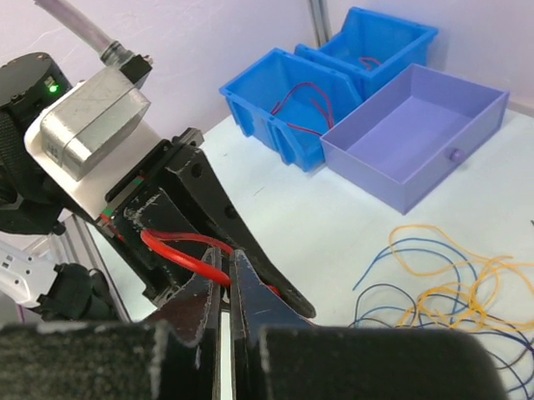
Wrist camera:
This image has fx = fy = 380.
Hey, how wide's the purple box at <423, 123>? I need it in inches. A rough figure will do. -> About 9 inches.
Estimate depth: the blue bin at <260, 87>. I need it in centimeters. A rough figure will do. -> About 78 centimeters from the camera.
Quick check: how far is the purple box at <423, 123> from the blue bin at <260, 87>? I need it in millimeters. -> About 318 millimeters apart.
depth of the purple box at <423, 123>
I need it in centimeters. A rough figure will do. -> 65 centimeters or so.
